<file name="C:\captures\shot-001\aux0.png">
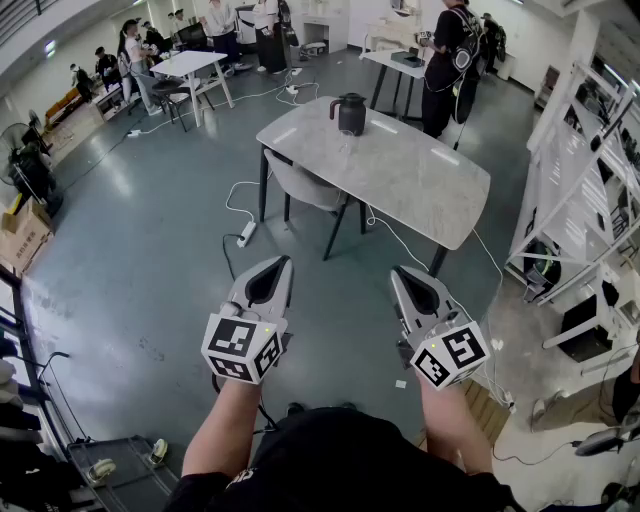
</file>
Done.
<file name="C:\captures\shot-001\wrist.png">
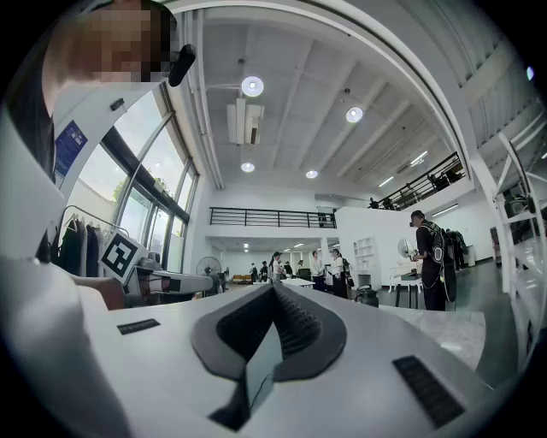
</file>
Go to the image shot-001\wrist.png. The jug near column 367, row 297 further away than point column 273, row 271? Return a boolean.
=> False
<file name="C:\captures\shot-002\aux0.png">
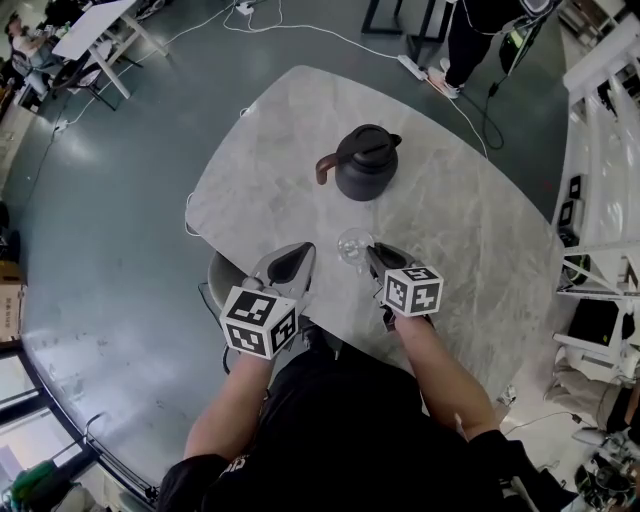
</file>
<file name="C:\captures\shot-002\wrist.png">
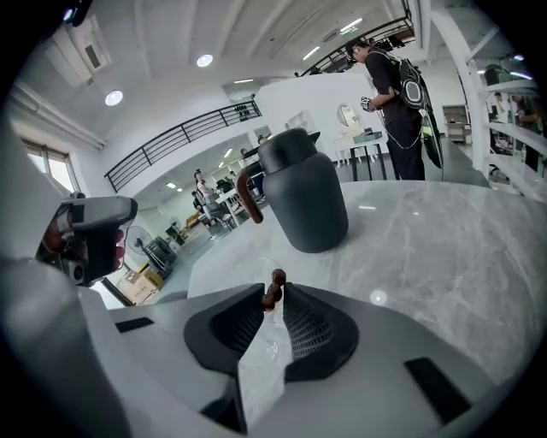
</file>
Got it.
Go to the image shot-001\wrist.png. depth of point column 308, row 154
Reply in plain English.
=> Point column 308, row 154 sits about 576 centimetres away.
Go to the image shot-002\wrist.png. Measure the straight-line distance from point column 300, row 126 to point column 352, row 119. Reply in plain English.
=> Straight line: 158 centimetres.
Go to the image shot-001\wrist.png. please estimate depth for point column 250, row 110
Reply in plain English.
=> Its depth is about 294 centimetres.
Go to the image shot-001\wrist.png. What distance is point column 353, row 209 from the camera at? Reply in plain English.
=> Its depth is about 490 centimetres.
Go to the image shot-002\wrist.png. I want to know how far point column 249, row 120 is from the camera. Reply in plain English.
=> About 411 centimetres.
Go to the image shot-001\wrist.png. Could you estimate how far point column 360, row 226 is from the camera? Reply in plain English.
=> Around 448 centimetres.
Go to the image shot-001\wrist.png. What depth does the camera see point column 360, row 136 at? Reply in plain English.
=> Roughly 451 centimetres.
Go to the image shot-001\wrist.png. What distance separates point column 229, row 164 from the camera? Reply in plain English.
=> Maybe 560 centimetres.
